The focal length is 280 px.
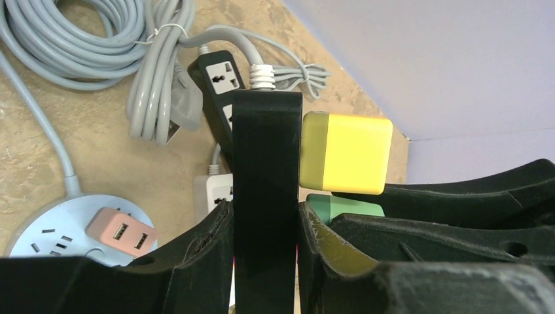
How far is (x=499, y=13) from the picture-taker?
1.368 feet

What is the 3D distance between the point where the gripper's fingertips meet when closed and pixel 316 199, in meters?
0.028

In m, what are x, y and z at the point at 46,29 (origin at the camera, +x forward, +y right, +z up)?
(0.208, -0.176, 0.097)

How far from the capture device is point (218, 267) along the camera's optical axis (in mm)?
94

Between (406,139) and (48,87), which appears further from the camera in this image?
(406,139)

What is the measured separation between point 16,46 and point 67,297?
0.269m

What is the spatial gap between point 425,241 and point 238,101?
0.361 ft

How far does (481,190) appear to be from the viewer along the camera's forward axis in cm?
15.8

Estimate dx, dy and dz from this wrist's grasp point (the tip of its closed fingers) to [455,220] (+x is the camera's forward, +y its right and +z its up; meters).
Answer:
(0.014, 0.109, -0.011)

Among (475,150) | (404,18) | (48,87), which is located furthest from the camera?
(475,150)

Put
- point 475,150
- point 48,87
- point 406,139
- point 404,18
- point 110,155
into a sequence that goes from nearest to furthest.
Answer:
1. point 48,87
2. point 110,155
3. point 404,18
4. point 475,150
5. point 406,139

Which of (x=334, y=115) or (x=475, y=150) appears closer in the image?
(x=334, y=115)

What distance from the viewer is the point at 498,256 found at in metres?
0.122

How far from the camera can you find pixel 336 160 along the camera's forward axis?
0.142 m

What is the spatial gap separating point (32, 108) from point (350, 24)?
0.470 meters

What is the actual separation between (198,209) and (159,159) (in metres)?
0.073

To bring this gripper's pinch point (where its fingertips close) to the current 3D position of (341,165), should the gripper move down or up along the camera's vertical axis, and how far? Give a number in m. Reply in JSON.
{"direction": "up", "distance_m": 0.022}

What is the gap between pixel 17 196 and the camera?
226 millimetres

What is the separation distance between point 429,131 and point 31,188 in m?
0.871

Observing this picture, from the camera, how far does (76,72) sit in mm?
231

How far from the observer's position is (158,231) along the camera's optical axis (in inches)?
12.06

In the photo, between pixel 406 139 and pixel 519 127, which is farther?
pixel 406 139

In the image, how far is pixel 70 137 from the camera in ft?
0.830

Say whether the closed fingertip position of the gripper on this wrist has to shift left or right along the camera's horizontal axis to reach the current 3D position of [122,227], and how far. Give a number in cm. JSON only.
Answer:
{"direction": "left", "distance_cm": 11.6}

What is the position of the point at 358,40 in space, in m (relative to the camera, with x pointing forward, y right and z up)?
(0.533, 0.146, 0.228)

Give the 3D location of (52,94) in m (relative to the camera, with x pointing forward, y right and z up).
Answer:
(0.245, -0.202, 0.057)

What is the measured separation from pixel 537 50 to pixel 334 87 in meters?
0.340
